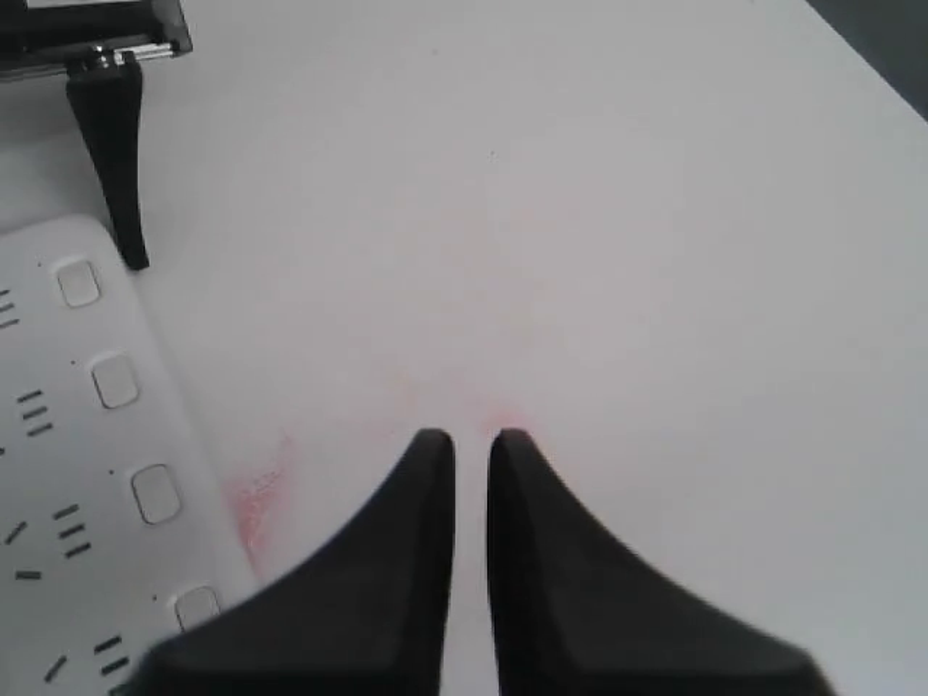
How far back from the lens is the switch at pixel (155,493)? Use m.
approximately 0.229 m

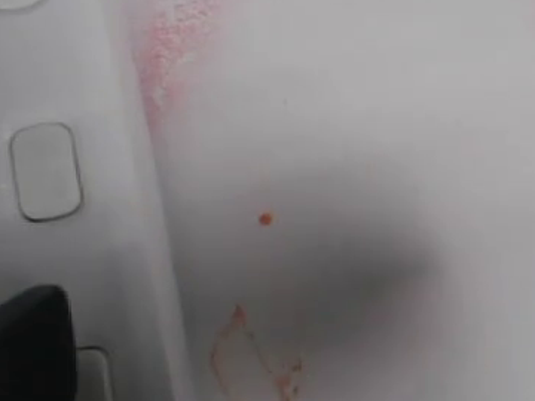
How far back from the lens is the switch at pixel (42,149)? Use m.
approximately 0.138 m

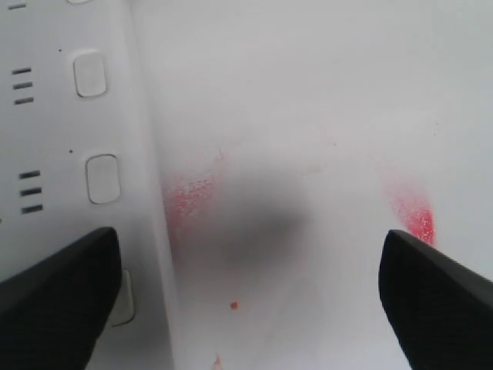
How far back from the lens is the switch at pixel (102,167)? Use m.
approximately 0.141 m

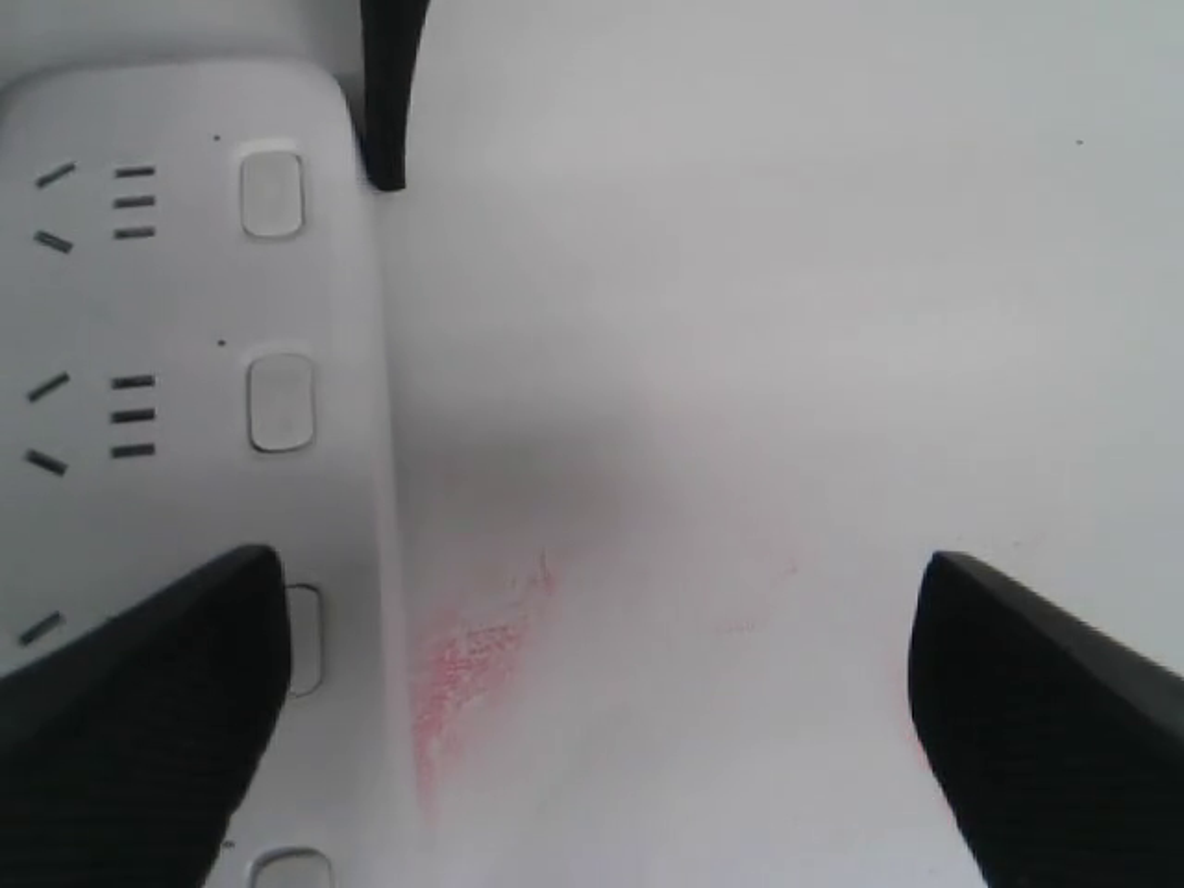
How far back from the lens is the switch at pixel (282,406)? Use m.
approximately 0.165 m

